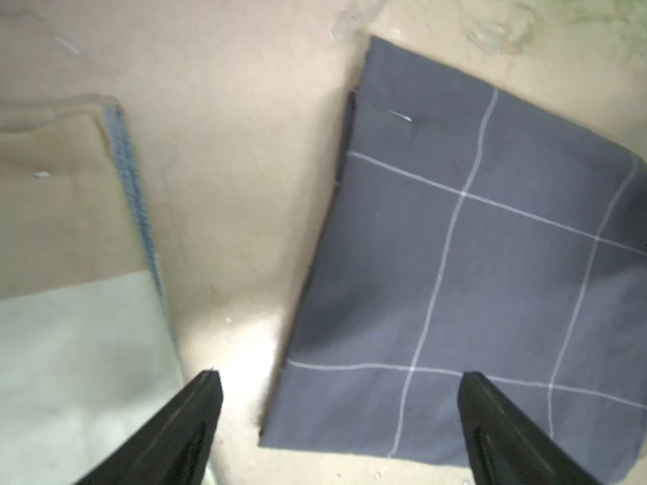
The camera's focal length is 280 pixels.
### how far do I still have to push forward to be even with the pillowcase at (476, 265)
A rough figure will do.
Around 6 cm

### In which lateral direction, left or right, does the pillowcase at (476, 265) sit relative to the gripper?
Right

